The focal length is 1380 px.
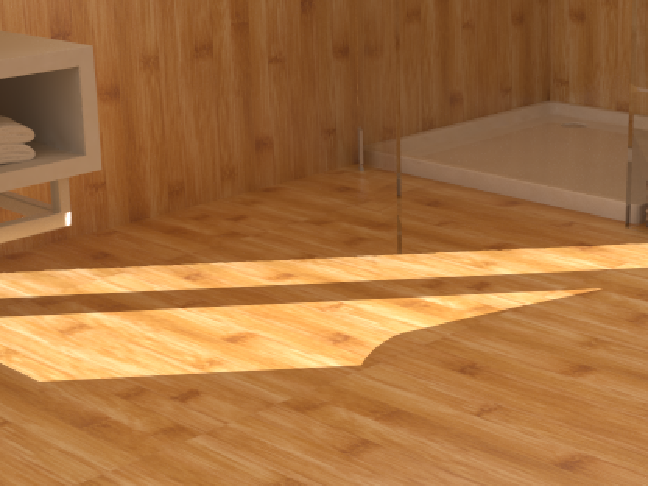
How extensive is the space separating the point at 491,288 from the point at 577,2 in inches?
74.6

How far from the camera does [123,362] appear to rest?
2.71 meters

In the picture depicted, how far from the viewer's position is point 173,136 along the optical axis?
12.1 ft

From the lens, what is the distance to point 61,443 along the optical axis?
7.76ft

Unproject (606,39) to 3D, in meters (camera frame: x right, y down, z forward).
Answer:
(0.95, -0.68, 4.60)

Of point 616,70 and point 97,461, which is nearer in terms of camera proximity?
point 97,461

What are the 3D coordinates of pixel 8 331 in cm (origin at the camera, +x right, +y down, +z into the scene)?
(-66, 18, 289)

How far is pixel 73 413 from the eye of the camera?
2.48 m

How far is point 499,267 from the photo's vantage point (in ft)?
10.5

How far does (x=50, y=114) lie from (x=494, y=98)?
6.63 feet

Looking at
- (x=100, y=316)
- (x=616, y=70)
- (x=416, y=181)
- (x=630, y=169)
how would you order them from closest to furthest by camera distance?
(x=100, y=316)
(x=630, y=169)
(x=416, y=181)
(x=616, y=70)

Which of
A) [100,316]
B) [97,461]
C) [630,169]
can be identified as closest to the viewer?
[97,461]

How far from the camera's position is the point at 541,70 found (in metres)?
4.76

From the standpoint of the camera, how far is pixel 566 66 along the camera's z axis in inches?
187

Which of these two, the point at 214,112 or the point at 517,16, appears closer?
the point at 214,112

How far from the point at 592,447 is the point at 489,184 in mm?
1639

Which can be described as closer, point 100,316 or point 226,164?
point 100,316

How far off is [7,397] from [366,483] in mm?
752

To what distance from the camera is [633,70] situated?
337cm

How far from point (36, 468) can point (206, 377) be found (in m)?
0.44

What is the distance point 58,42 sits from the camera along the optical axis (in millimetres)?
2920

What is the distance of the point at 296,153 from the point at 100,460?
186cm

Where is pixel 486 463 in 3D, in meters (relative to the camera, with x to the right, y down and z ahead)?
(0.26, 0.36, 2.25)
